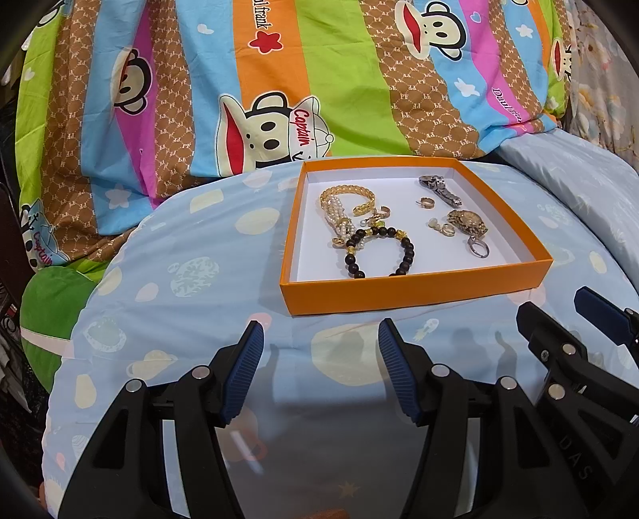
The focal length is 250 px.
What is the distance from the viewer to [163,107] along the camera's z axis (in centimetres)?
39.1

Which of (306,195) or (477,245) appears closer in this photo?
(477,245)

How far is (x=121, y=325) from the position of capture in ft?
0.54

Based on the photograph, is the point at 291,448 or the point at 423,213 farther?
the point at 423,213

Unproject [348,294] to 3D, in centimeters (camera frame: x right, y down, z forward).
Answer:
(1.7, 2.0, 14.3)

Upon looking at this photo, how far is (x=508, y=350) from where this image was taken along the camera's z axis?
0.12 m

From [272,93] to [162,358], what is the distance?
44.1 centimetres

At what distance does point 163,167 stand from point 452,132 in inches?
22.35

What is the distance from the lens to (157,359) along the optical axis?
0.14 metres

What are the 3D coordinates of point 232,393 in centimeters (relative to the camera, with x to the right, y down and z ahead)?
(-3.0, 4.6, 7.1)

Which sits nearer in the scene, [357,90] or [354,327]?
[354,327]

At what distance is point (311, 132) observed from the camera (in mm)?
402

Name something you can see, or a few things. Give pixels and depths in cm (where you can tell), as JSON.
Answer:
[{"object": "light blue bed cover", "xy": [190, 287], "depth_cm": 19.2}, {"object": "silver ring", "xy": [476, 246]}, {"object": "pearl strand", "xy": [338, 218]}, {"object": "black bead bracelet", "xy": [378, 250]}, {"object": "gold chain bracelet", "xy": [348, 195]}, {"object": "gold watch", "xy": [466, 222], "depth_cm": 19.8}]

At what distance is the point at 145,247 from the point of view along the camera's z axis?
24.8cm

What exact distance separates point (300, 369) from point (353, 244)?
0.10 meters

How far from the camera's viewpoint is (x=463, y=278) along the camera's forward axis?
13.4 centimetres

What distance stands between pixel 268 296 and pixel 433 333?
0.385 ft

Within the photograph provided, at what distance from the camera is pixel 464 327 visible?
135mm
